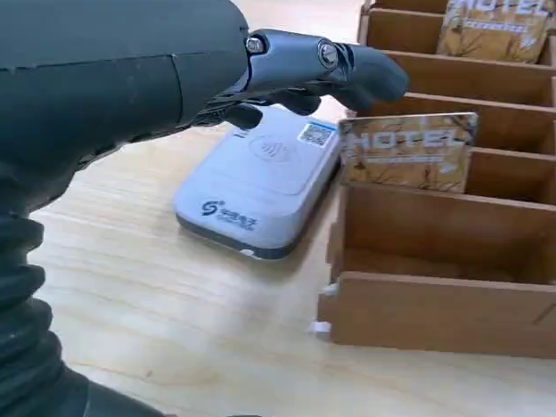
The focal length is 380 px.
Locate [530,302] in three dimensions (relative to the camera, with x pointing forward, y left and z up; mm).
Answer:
(159, -112, -42)

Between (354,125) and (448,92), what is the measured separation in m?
0.083

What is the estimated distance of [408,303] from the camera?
171 millimetres

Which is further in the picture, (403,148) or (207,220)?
(207,220)

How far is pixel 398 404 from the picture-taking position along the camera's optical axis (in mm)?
191

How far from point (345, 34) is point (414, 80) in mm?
260

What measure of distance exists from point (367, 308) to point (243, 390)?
0.080m

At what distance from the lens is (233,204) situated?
0.819 ft

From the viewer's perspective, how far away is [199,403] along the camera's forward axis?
19.7 centimetres

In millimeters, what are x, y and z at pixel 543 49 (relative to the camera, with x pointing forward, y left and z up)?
(203, -150, 90)

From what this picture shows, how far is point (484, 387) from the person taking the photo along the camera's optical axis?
0.194 metres

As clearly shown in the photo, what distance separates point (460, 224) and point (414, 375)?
0.282 feet

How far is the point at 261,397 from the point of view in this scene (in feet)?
0.647

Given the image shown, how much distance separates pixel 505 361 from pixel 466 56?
0.174 m

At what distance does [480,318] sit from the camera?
0.173 metres

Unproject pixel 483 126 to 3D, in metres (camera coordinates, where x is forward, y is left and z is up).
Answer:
(0.194, -0.109, 0.043)

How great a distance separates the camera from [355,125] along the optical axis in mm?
159

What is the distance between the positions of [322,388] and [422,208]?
0.108 metres

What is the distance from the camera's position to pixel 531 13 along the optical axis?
0.633 ft
